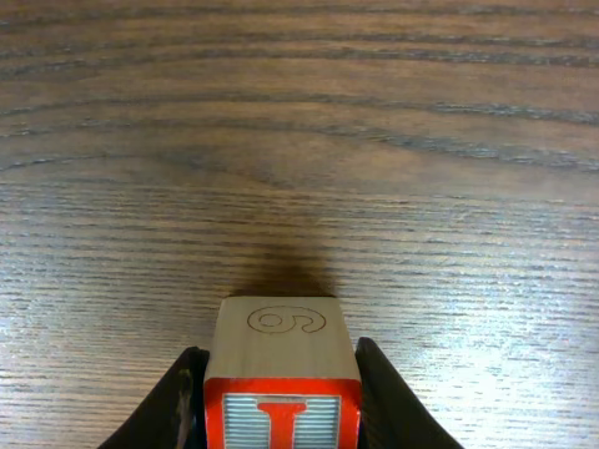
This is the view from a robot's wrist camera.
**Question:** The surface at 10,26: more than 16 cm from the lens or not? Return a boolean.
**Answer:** False

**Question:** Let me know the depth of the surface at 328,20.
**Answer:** Approx. 8.3 cm

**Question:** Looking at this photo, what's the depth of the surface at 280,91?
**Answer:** Approx. 8.7 cm

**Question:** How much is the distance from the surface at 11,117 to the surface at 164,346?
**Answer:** Approx. 6.6 cm

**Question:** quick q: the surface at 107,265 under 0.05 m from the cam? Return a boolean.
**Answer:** False

